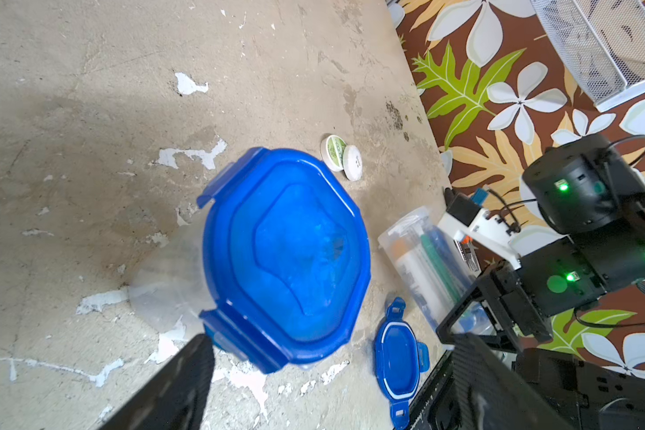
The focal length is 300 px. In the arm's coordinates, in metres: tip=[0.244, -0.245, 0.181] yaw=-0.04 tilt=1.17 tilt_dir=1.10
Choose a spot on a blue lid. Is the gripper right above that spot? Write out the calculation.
Blue lid: at (286, 247)
Where the gripper would land: (297, 352)
Error right in the image ≈ -0.009 m
Error up in the image ≈ 0.036 m
Image right, in the arm's axes = (cos(yaw), sin(yaw)) = (cos(-0.04), sin(-0.04)) = (0.999, -0.040)
Image up, in the arm's axes = (-sin(yaw), cos(yaw)) = (0.040, 0.999)
Move = error right * image right + error up * image up = -0.009 * (0.999, -0.040) + 0.036 * (0.040, 0.999) = (-0.008, 0.036) m
Goal = tip + move = (0.244, -0.245) + (-0.008, 0.036) = (0.236, -0.209) m
Length of the move = sqrt((-0.008)^2 + 0.036^2) = 0.037 m
Lined up (within 0.02 m)? 0.037 >= 0.02, so no
